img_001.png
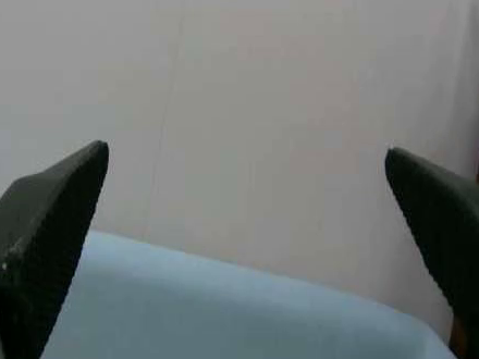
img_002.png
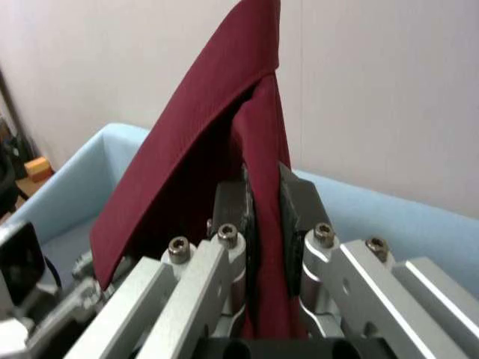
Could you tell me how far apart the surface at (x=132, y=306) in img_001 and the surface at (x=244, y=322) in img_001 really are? 19.8 cm
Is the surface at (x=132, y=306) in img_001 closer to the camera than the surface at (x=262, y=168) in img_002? No
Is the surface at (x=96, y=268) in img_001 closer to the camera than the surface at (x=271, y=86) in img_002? No
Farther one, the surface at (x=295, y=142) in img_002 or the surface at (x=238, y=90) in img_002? The surface at (x=295, y=142) in img_002
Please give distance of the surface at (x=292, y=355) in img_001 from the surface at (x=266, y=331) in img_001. 6.3 cm
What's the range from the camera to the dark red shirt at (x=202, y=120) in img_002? 13.0 cm
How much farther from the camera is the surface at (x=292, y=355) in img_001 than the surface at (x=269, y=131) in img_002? 54.9 cm
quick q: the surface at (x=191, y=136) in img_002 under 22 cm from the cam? Yes
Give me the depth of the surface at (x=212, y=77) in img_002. 12.9 cm
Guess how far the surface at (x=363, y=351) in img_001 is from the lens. 71.2 cm
